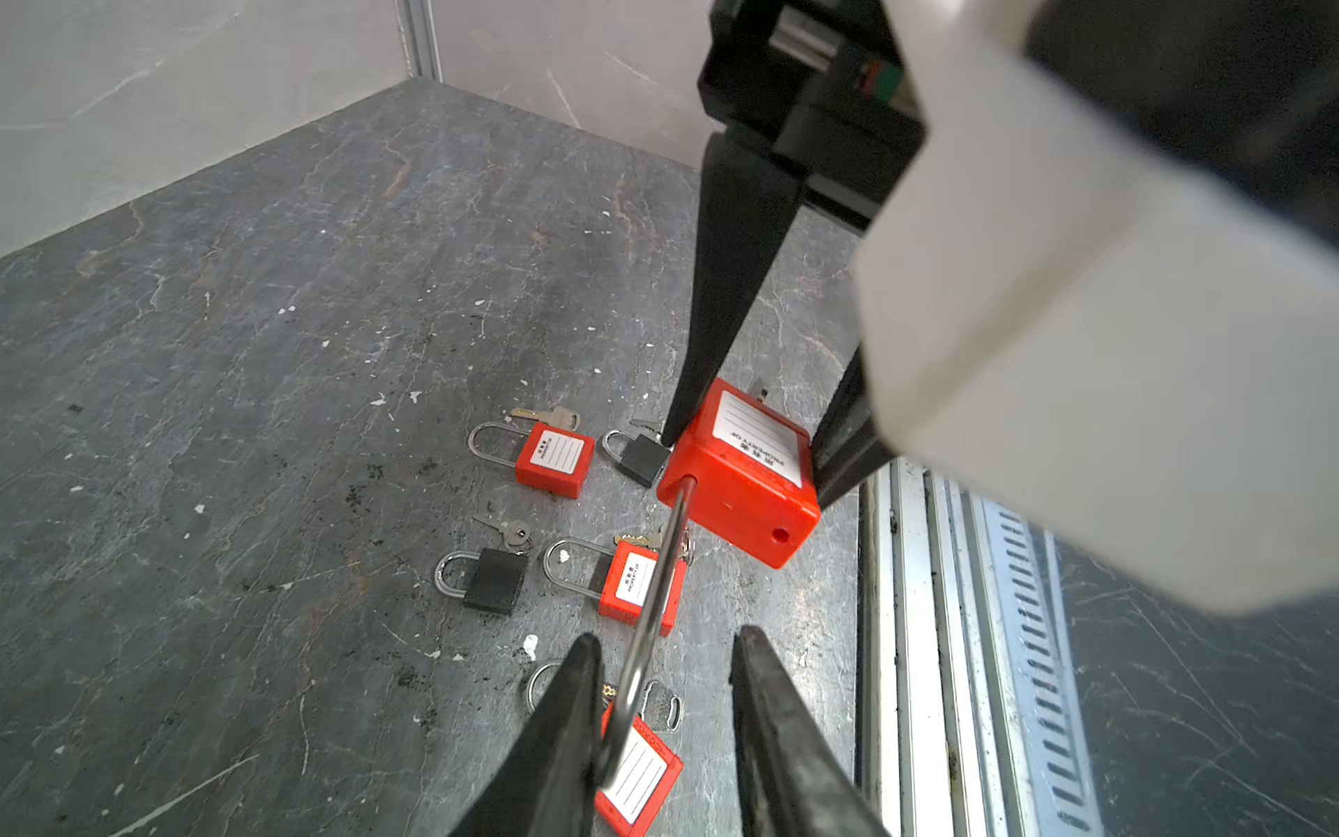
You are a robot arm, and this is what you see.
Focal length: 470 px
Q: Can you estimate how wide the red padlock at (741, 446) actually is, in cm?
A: 3.8
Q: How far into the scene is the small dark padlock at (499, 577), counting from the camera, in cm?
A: 27.8
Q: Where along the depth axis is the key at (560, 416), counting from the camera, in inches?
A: 14.5
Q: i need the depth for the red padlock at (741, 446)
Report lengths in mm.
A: 119
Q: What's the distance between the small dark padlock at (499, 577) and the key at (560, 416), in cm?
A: 12.6
